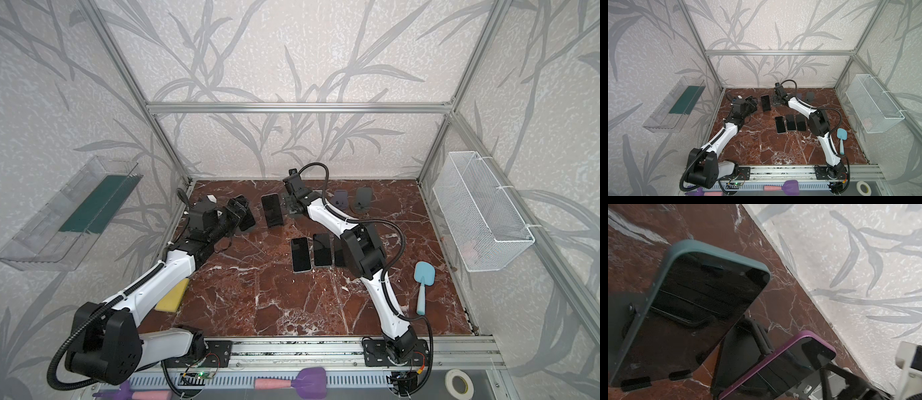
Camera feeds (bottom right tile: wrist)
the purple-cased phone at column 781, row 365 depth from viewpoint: 23.0 cm.
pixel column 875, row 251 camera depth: 41.3 cm.
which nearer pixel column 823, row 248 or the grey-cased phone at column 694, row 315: The grey-cased phone at column 694, row 315.
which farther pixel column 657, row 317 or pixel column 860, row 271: Pixel column 860, row 271.
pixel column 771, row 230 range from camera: 47.6 cm.
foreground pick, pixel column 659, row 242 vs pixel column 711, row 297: Pixel column 711, row 297.
